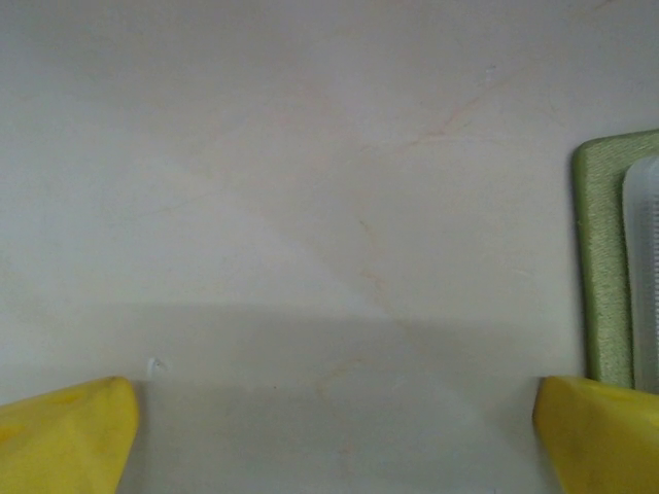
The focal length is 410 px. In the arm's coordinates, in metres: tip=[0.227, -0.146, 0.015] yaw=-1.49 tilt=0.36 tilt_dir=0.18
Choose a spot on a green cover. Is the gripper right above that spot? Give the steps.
Green cover: pixel (602, 160)
Going straight down, the gripper lands at: (337, 392)
Gap right in the image ≈ 0.057 m
Gap up in the image ≈ 0.054 m
Image right, in the arm's axes = (cos(yaw), sin(yaw)) = (cos(-1.49), sin(-1.49)) = (0.081, -0.997)
Image up, in the arm's axes = (-sin(yaw), cos(yaw)) = (0.997, 0.081)
Move = gap right × image right + gap up × image up = 0.057 × (0.081, -0.997) + 0.054 × (0.997, 0.081) = (0.058, -0.052) m
New position = tip + move = (0.227, -0.146) + (0.058, -0.052) = (0.285, -0.198) m
Length of the move = √(0.058² + (-0.052)²) = 0.078 m
Lined up (within 0.02 m)? 0.078 ≥ 0.02, so no
